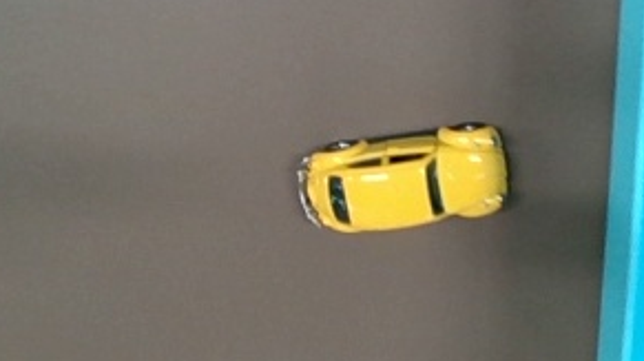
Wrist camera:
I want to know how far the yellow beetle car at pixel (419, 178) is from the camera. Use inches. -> It's about 17.0 inches away.
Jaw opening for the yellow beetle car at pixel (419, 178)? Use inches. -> Around 1.9 inches, I'd say.
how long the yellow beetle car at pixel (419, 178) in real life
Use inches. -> 4.4 inches.
